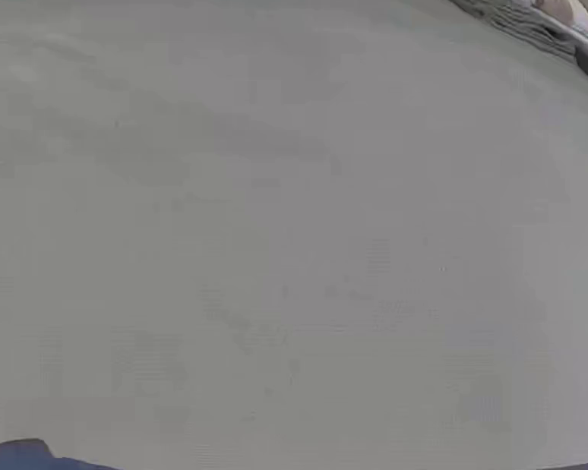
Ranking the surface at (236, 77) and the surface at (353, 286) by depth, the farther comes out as the surface at (236, 77).
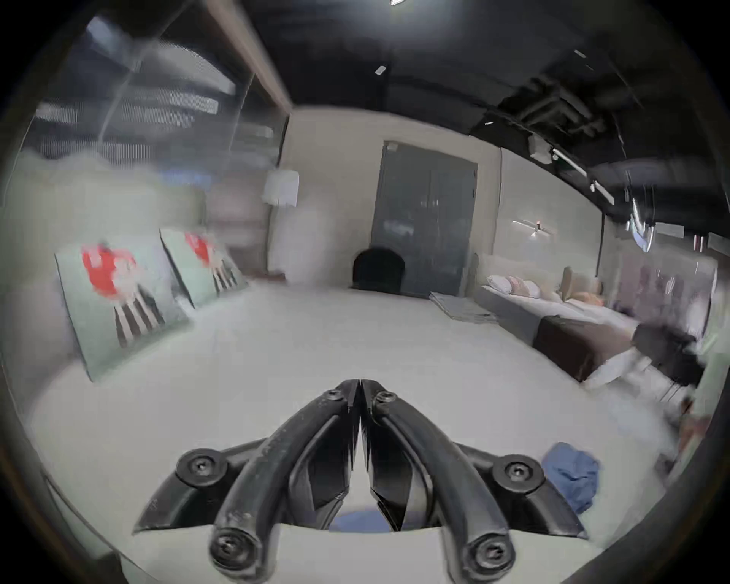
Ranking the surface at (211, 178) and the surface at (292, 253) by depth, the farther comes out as the surface at (292, 253).
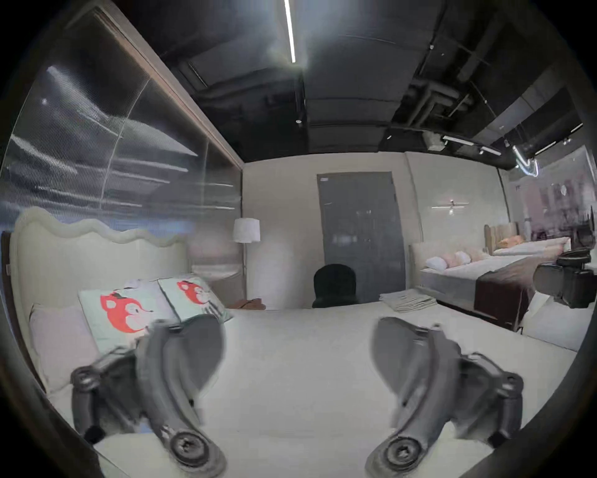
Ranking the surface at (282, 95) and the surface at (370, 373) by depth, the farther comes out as the surface at (282, 95).
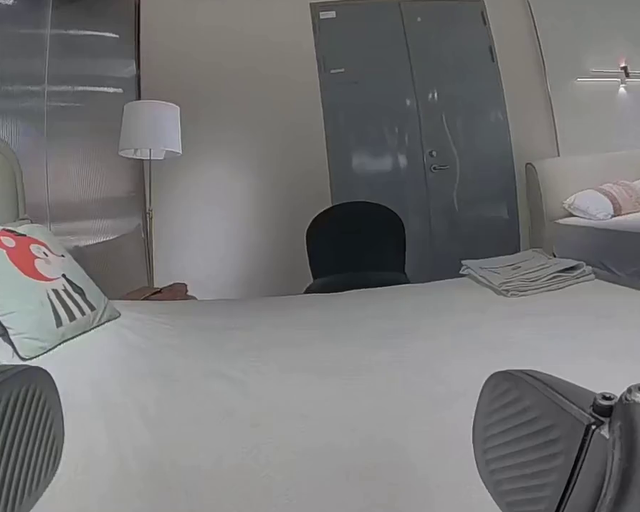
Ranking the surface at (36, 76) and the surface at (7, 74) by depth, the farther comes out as the surface at (36, 76).
